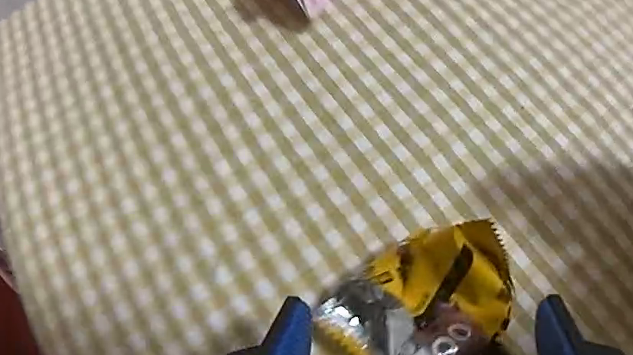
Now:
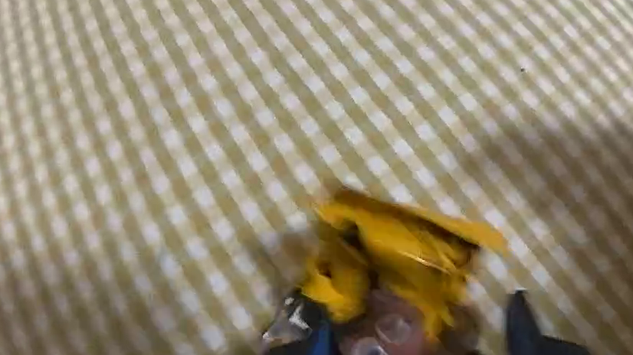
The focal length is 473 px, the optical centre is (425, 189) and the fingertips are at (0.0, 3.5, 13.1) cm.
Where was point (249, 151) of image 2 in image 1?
[290, 179]
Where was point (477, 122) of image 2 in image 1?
[484, 154]
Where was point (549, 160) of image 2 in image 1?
[546, 184]
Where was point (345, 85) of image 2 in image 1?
[370, 123]
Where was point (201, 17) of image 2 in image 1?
[243, 63]
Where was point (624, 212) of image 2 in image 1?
[613, 228]
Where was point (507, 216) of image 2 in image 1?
[511, 232]
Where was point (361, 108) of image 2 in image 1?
[385, 142]
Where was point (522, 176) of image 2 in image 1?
[523, 198]
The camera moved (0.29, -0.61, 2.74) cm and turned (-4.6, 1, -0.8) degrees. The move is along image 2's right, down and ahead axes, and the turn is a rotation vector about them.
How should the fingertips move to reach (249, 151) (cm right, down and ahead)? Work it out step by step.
Match in image 1: (290, 179)
Lens distortion: too large to triangulate
Depth by eye ≈ 14.4 cm
Right of the camera ≈ -5.7 cm
Down from the camera ≈ -1.2 cm
Offset = (right, down, depth) - fingertips = (-5.7, -1.2, 14.4) - (0.0, 3.5, 13.1) = (-5.7, -4.7, 1.3) cm
Between the fingers? no
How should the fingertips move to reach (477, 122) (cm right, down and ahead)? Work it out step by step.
Match in image 1: (484, 154)
Lens distortion: small
Without the rotation = (484, 154) rotated by (4.6, -1, 0.8) degrees = (477, 116)
Shift in y = 116 - 122 = -6 px, too small to triangulate
Depth by eye ≈ 16.2 cm
Right of the camera = (x - centre x) * depth / focal length = (477 - 425) * 16.2 / 473 = 1.8 cm
Down from the camera = (y - centre y) * depth / focal length = (122 - 189) * 16.2 / 473 = -2.3 cm
Offset = (right, down, depth) - fingertips = (1.8, -2.3, 16.2) - (0.0, 3.5, 13.1) = (1.8, -5.8, 3.1) cm
Between the fingers? no
